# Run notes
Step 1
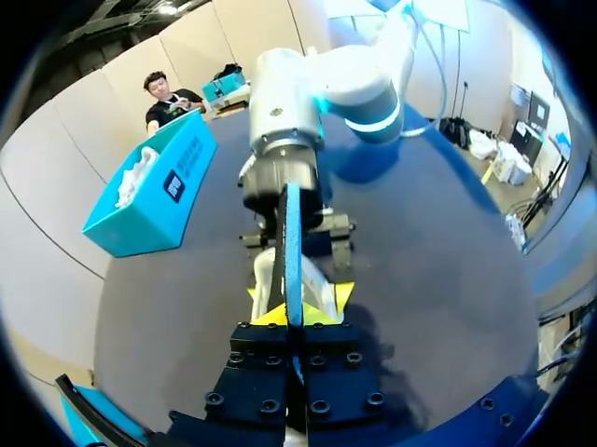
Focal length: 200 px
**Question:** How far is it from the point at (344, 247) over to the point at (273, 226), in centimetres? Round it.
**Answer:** Roughly 8 centimetres

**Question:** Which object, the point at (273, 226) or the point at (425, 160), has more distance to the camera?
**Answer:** The point at (425, 160)

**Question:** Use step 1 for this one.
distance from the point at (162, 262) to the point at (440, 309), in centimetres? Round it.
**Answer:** Roughly 48 centimetres

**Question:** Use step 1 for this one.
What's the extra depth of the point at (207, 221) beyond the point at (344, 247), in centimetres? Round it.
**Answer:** Roughly 16 centimetres

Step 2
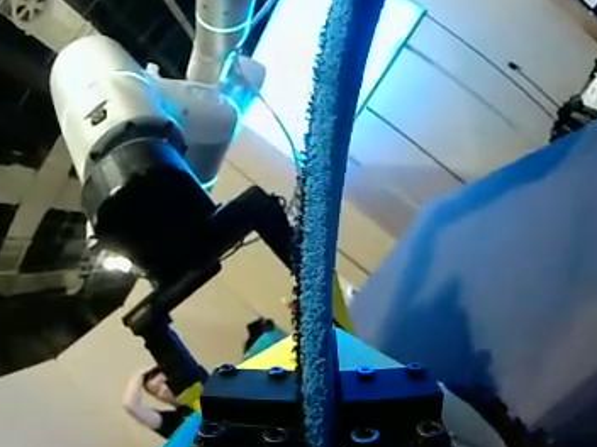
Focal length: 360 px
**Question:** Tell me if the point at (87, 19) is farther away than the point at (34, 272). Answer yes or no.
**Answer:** No

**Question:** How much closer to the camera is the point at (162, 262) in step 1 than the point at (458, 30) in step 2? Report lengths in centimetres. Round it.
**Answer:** 164 centimetres

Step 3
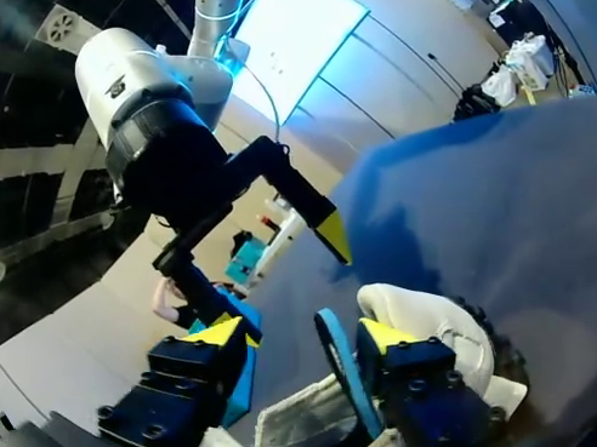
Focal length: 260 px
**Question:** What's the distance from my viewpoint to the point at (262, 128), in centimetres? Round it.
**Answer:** Roughly 206 centimetres

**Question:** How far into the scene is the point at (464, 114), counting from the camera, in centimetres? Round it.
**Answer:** Roughly 172 centimetres

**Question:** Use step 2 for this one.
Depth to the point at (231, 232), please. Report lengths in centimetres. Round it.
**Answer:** Roughly 23 centimetres

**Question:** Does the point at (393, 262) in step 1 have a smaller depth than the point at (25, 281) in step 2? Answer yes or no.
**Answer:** Yes

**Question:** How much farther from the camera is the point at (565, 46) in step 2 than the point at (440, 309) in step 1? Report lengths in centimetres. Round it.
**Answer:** 160 centimetres

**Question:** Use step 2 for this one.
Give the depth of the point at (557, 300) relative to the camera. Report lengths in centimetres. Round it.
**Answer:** Roughly 20 centimetres

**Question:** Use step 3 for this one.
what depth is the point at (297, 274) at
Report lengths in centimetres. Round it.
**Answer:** Roughly 67 centimetres

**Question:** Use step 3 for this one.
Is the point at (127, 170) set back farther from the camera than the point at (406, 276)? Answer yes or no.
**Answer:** No

